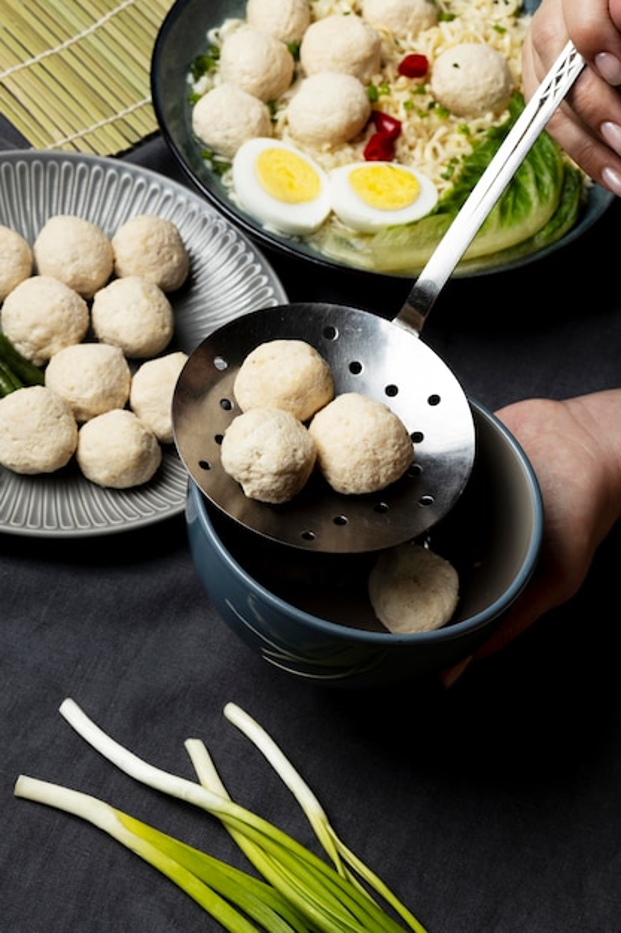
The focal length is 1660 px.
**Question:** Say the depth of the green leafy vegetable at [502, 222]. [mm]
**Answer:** That's 763 millimetres.

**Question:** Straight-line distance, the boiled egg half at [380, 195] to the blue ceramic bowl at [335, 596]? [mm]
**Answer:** Around 229 millimetres, point to point.

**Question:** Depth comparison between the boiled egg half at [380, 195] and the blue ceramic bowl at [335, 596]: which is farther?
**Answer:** the boiled egg half

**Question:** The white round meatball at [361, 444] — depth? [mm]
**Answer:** Maybe 590 millimetres.

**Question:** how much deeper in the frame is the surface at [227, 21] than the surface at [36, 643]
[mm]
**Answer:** About 170 millimetres.

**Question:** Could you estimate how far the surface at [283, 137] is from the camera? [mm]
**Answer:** Maybe 826 millimetres.

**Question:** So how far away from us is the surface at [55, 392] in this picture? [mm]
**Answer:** Estimated at 711 millimetres.

